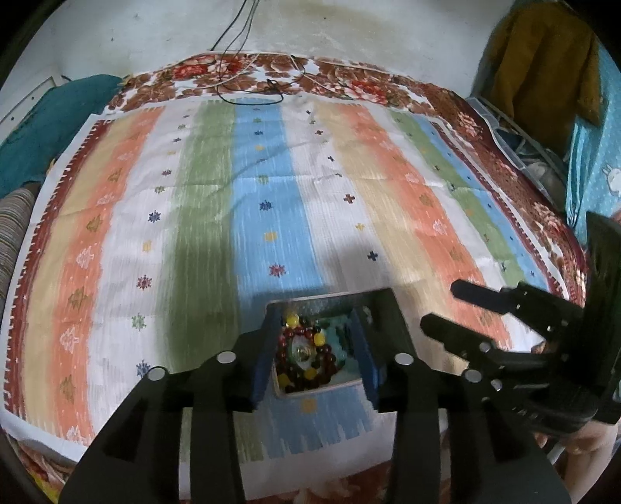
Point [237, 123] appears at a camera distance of 48.6 cm.
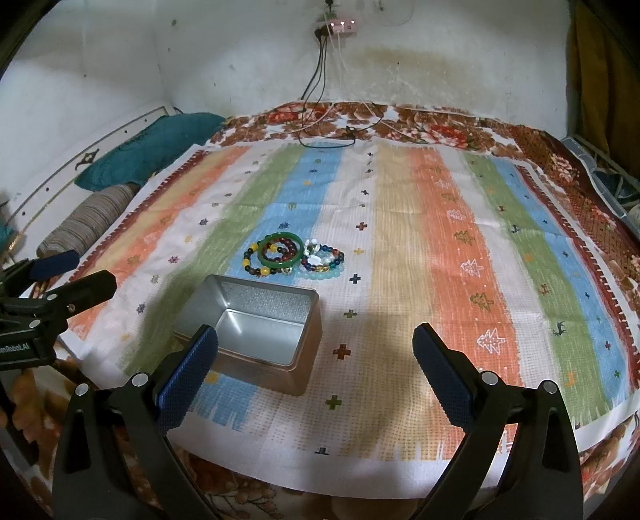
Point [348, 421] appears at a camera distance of 19.7 cm.
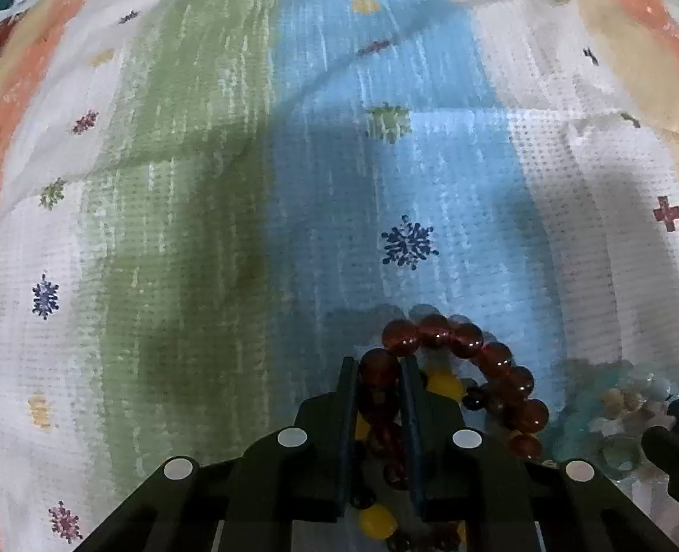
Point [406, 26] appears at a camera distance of 18.0 cm.
